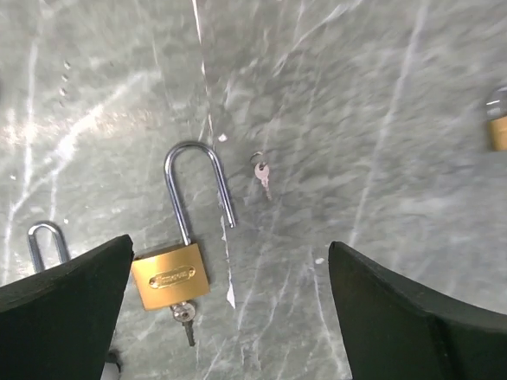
Input: Reading the picture as a north-up map, is the padlock seen at (503, 105) further south than the thin metal key seen at (184, 311)?
Output: no
Input: To carry the thin metal key seen at (184, 311) over to the padlock seen at (503, 105), should the arm head toward the right side of the frame?
Output: yes
Input: If image x increased to the left instead, would the x of the thin metal key seen at (184, 311) minus the x of the padlock seen at (503, 105) be positive or negative?
Output: positive
